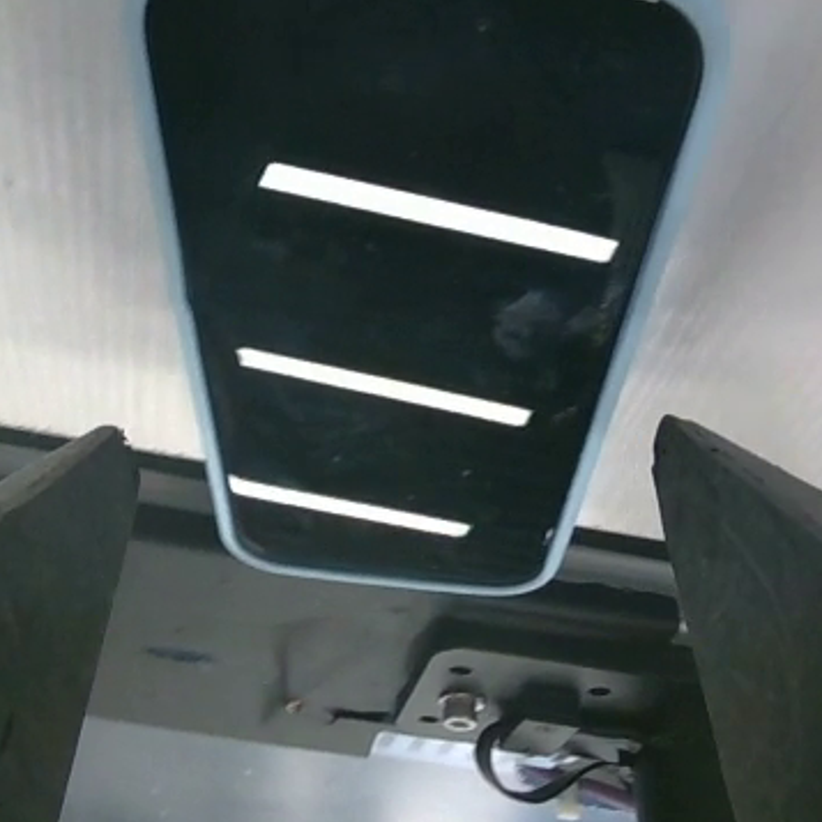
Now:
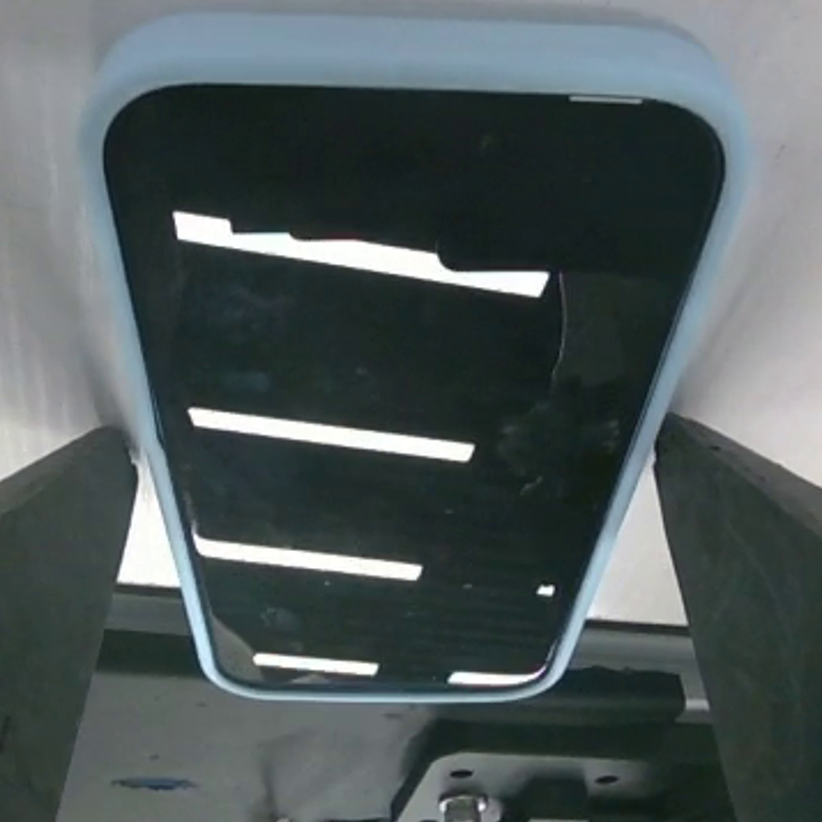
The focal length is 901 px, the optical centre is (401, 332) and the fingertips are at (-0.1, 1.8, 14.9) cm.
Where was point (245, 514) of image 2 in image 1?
[262, 383]
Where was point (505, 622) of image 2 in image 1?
[502, 515]
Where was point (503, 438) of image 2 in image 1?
[498, 323]
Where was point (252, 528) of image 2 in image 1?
[268, 398]
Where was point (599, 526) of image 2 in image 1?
[589, 420]
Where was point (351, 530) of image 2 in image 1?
[357, 408]
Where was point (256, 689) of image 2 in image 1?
[275, 564]
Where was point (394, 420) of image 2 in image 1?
[399, 299]
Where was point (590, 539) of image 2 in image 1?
[581, 434]
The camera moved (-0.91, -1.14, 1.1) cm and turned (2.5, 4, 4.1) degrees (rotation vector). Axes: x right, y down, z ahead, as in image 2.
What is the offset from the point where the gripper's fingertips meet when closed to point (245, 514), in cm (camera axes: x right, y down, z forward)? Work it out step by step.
Match in image 1: (262, 383)
Lens distortion: small
With the camera's turn undone = (262, 383) rotated by (-2.5, -4, -4.1) degrees = (202, 436)
Disparity in y = 436 − 514 = -78 px
Pixels from centre = 436 − 332 = 104 px
Depth = (focal length × move down − pixels from centre × move ahead) ÷ disparity = (901 × (-1.14) − 104 × 1.1) ÷ (-78) = (-1027.14 − 114.4) ÷ (-78) = -1141.54 ÷ (-78) = 14.6 cm
Right of the camera = (x − centre x) × depth ÷ focal length = (245 − 401) × 14.6 ÷ 901 = -2.5 cm
Down from the camera = (y − centre y) × depth ÷ focal length = (514 − 332) × 14.6 ÷ 901 = 2.9 cm
From the fingertips = (right, down, depth) − fingertips = (-2.5, 2.9, 14.6) − (-0.1, 1.8, 14.9) = (-2.4, 1.1, -0.3) cm
Would the fingertips close on that exact spot? maybe
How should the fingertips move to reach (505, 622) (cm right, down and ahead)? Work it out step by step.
Match in image 1: (502, 515)
Lens distortion: small
With the camera's turn undone = (502, 515) rotated by (-2.5, -4, -4.1) degrees = (454, 550)
Disparity in y = 550 − 622 = -72 px
Pixels from centre = 550 − 332 = 218 px
Depth = (focal length × move down − pixels from centre × move ahead) ÷ disparity = (901 × (-1.14) − 218 × 1.1) ÷ (-72) = (-1027.14 − 239.8) ÷ (-72) = -1266.94 ÷ (-72) = 17.6 cm
Right of the camera = (x − centre x) × depth ÷ focal length = (505 − 401) × 17.6 ÷ 901 = 2.0 cm
Down from the camera = (y − centre y) × depth ÷ focal length = (622 − 332) × 17.6 ÷ 901 = 5.7 cm
From the fingertips = (right, down, depth) − fingertips = (2.0, 5.7, 17.6) − (-0.1, 1.8, 14.9) = (2.1, 3.9, 2.7) cm
Would the fingertips close on that exact spot? no
